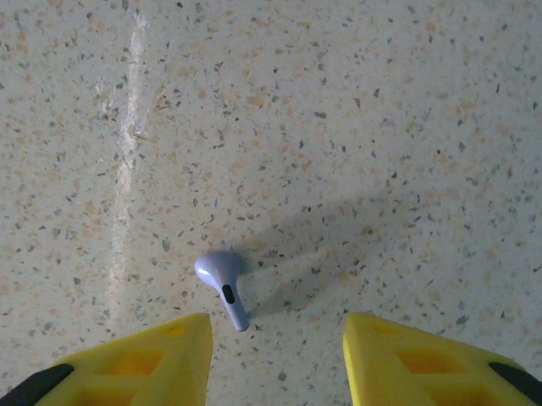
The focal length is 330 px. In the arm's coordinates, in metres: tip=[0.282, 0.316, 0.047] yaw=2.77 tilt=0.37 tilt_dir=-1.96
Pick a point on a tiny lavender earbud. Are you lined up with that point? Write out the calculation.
Tiny lavender earbud: at (217, 266)
Where the gripper would land: (276, 286)
Gap right in the image: about -0.020 m
Gap up in the image: about 0.010 m
Image right, in the arm's axes = (cos(yaw), sin(yaw)) = (cos(2.77), sin(2.77)) = (-0.932, 0.363)
Image up, in the arm's axes = (-sin(yaw), cos(yaw)) = (-0.363, -0.932)
Move = gap right * image right + gap up * image up = -0.020 * (-0.932, 0.363) + 0.010 * (-0.363, -0.932) = (0.015, -0.017) m
New position = tip + move = (0.282, 0.316) + (0.015, -0.017) = (0.297, 0.299) m
Length of the move = sqrt(0.015^2 + (-0.017)^2) = 0.023 m
Lined up (within 0.02 m)? 0.023 >= 0.02, so no
